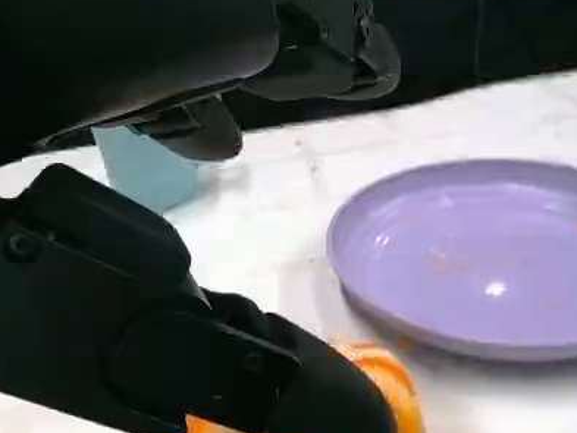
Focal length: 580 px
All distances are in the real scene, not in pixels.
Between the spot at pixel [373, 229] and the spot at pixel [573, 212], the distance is 128 millimetres.
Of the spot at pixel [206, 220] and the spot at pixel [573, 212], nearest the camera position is the spot at pixel [573, 212].
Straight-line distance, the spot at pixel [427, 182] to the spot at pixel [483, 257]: 82 millimetres.
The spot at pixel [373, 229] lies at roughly 383 millimetres from the camera.
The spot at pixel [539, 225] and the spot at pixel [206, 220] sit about 237 millimetres from each other.
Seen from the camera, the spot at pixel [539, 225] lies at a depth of 371 millimetres.
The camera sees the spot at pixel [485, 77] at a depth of 923 millimetres.
